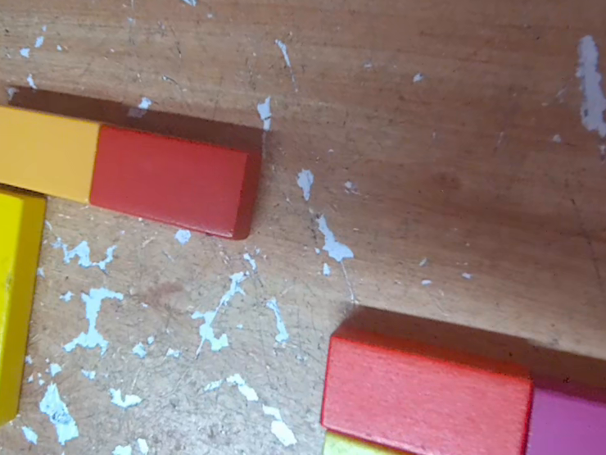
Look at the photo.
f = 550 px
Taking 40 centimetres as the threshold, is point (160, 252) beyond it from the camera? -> nope
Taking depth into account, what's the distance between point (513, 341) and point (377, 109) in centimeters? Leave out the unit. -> 8.1
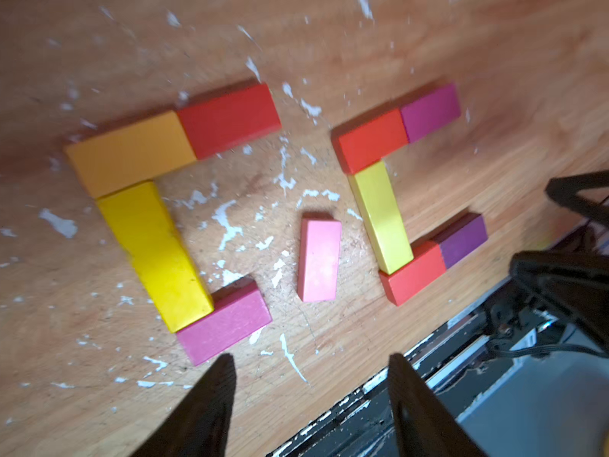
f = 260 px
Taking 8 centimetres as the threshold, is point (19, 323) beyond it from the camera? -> yep
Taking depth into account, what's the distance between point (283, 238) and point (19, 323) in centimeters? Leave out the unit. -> 16.7
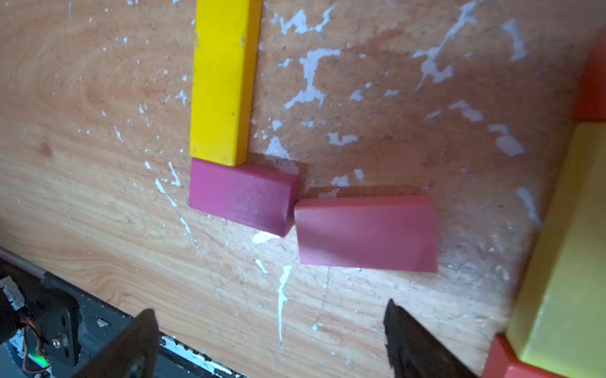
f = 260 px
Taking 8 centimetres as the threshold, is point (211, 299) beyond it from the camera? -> yep
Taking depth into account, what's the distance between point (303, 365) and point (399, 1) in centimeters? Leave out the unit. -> 18.9
